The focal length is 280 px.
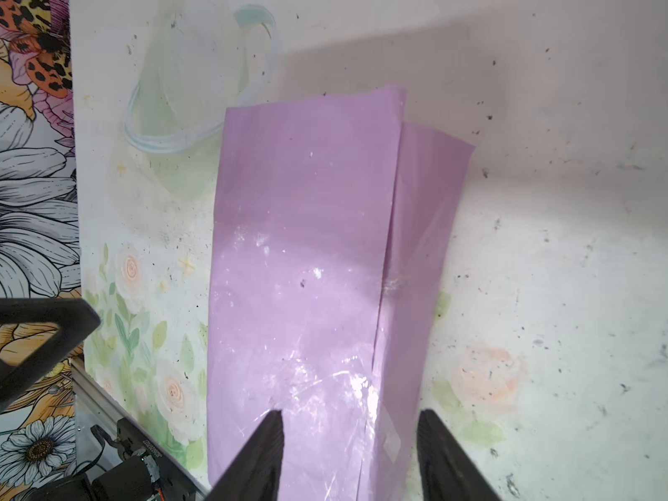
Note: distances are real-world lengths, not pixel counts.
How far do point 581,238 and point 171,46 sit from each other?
0.42 m

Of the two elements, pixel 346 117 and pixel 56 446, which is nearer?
pixel 346 117

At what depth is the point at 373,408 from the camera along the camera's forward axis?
5.32 inches

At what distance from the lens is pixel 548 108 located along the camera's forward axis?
154mm

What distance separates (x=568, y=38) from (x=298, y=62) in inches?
7.33

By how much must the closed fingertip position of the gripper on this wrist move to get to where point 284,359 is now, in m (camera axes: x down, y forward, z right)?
(0.006, 0.075, -0.034)

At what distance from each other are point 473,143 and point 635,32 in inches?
3.20

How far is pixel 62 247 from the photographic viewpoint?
1.817ft

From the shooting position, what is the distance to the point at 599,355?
14.5cm

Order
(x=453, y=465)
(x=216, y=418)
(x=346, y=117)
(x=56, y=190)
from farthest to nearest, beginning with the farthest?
1. (x=56, y=190)
2. (x=216, y=418)
3. (x=346, y=117)
4. (x=453, y=465)

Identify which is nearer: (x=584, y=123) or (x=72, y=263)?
(x=584, y=123)

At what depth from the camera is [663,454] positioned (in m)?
0.13

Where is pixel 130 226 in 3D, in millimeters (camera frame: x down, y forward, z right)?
(-30, 418, -287)

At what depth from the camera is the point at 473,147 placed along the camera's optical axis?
175mm

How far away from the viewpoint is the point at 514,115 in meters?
0.16

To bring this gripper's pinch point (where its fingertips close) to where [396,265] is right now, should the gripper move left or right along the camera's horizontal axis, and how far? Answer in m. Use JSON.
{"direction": "right", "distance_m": 0.024}

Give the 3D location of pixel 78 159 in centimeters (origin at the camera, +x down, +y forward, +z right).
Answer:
(-13.8, 49.3, -41.5)

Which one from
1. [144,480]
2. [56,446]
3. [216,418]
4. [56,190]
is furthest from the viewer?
[56,446]

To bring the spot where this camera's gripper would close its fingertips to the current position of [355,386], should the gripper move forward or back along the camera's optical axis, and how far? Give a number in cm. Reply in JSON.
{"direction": "forward", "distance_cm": 4.8}

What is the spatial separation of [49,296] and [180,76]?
0.49m

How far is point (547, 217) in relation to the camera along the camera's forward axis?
156mm

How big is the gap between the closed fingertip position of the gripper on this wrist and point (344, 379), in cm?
5.2

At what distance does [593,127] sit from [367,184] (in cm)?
12.7

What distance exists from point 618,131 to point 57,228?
76.4 centimetres

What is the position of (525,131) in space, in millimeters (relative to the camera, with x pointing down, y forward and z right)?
(-64, 160, 112)

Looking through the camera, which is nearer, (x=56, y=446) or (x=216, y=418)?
(x=216, y=418)

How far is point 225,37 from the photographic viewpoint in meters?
0.29
